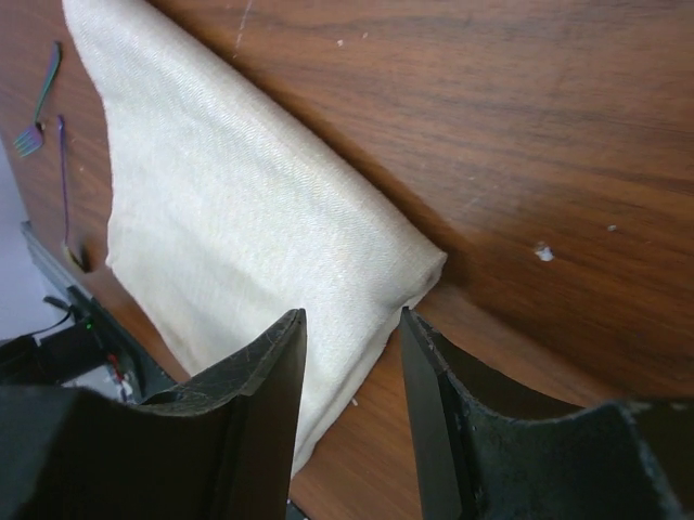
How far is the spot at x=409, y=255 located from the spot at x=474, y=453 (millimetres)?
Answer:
Approximately 96 millimetres.
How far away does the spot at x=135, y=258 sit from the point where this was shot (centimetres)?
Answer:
Approximately 35.4 centimetres.
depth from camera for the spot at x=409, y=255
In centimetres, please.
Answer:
Approximately 15.2 centimetres.
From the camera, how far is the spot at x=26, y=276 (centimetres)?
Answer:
Approximately 72.1 centimetres.
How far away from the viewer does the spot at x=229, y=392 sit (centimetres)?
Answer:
Approximately 7.7 centimetres.
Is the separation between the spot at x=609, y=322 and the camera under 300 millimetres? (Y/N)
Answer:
Y.
